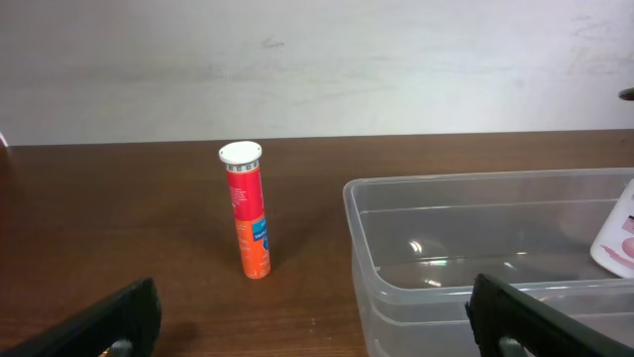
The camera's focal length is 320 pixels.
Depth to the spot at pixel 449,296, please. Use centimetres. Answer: The camera sees the spot at pixel 449,296 at a depth of 18.9 centimetres.
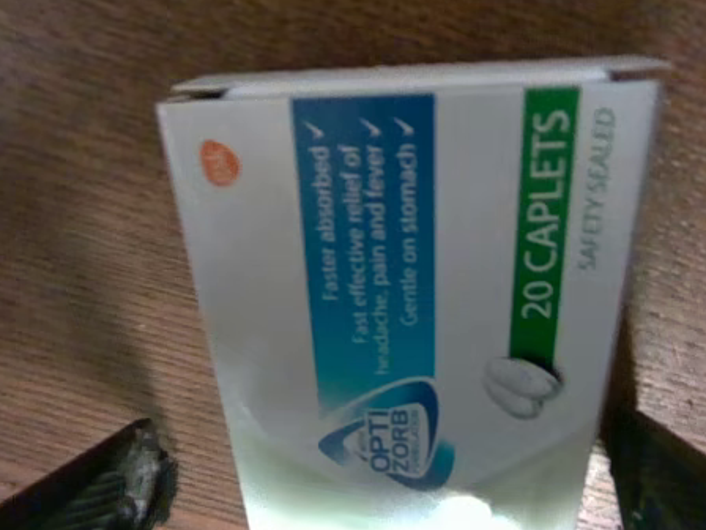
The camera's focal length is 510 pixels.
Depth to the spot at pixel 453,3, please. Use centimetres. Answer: The camera sees the spot at pixel 453,3 at a depth of 6.8 centimetres.
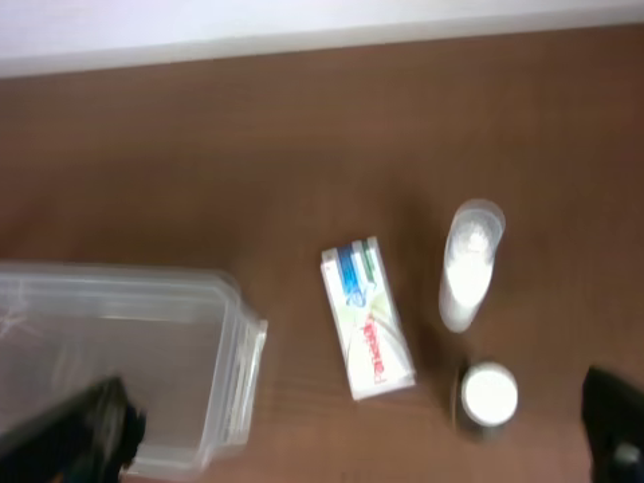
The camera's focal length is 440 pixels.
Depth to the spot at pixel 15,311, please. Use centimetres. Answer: The camera sees the spot at pixel 15,311 at a depth of 47.5 centimetres.
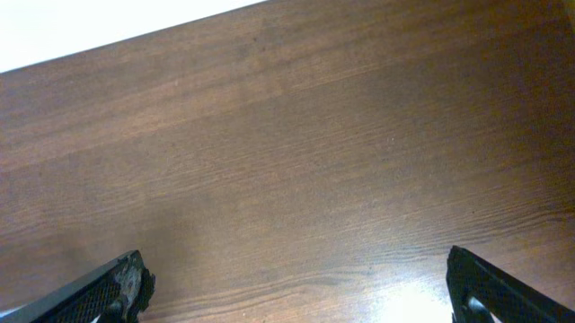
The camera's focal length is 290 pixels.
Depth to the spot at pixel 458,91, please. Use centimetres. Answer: The camera sees the spot at pixel 458,91 at a depth of 41.3 centimetres.
